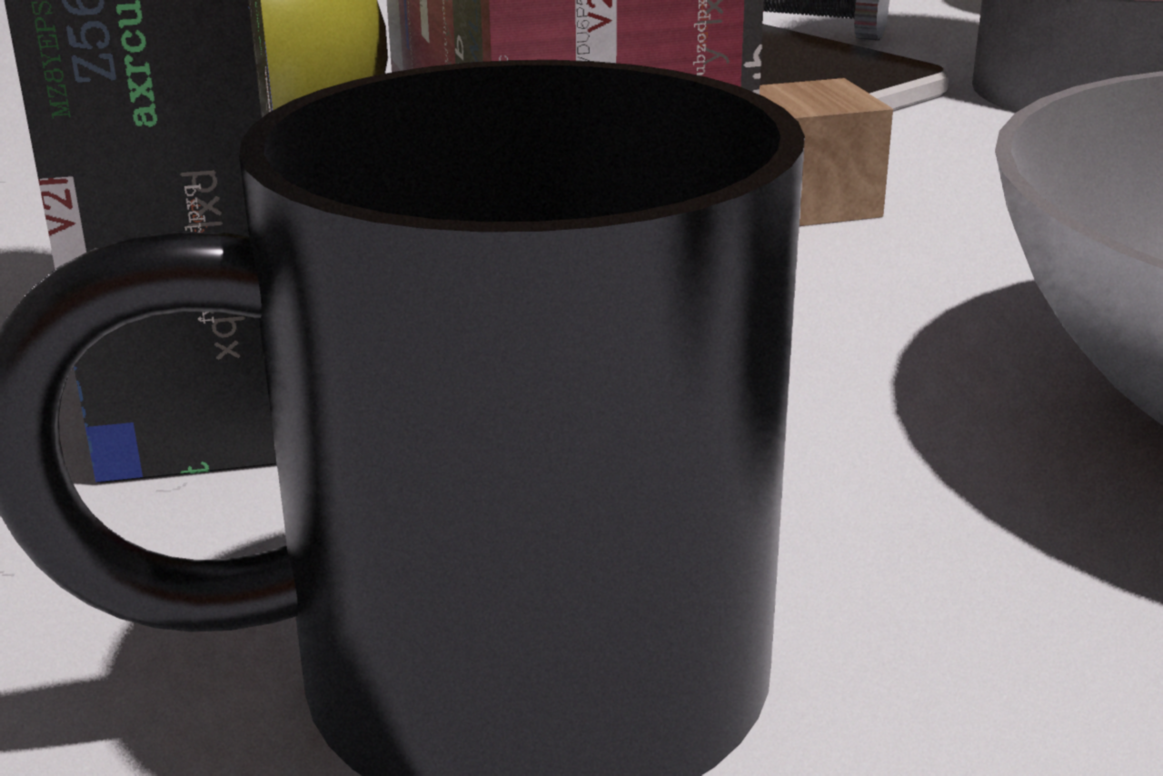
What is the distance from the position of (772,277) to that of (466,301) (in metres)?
0.039

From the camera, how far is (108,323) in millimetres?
176

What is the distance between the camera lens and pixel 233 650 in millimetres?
223

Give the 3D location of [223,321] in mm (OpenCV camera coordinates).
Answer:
(-64, -12, 258)

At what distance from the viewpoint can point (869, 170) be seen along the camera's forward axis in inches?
14.94

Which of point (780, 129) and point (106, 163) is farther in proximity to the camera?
point (106, 163)

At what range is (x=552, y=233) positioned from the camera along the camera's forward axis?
0.152 meters

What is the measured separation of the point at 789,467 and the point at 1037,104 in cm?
9.7

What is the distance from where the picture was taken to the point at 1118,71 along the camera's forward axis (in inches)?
17.61

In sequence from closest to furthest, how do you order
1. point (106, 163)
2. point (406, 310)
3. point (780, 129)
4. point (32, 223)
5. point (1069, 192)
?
point (406, 310)
point (780, 129)
point (106, 163)
point (1069, 192)
point (32, 223)

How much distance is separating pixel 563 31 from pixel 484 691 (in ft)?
0.613

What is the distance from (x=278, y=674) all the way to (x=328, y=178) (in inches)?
2.94

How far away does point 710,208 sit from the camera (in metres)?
0.158

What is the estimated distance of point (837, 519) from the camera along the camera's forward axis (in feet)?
0.836

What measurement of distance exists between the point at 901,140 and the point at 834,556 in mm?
235

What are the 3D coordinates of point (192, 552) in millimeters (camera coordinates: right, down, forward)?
(-67, 28, 247)

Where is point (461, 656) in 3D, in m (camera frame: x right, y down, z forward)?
(-0.015, 0.033, 0.179)

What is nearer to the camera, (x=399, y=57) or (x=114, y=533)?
(x=114, y=533)

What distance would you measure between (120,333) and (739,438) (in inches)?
5.05

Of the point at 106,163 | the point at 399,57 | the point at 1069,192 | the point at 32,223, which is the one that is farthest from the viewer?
the point at 399,57

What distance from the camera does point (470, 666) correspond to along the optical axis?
7.05 inches

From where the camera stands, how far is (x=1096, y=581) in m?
0.237

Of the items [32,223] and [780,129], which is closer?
[780,129]
